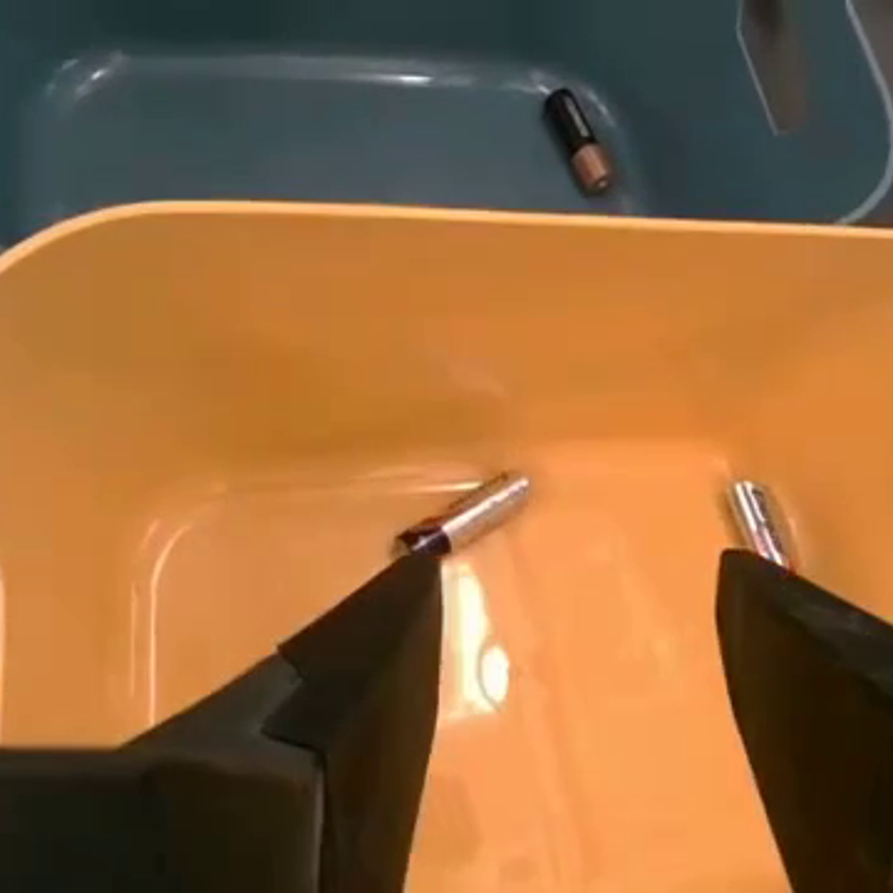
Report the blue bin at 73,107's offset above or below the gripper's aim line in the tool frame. Up 0.071 metres
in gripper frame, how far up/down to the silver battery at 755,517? Down 0.072 metres
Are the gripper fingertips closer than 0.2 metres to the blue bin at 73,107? No
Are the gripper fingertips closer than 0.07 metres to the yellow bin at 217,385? No
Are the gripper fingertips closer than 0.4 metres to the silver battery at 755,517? Yes
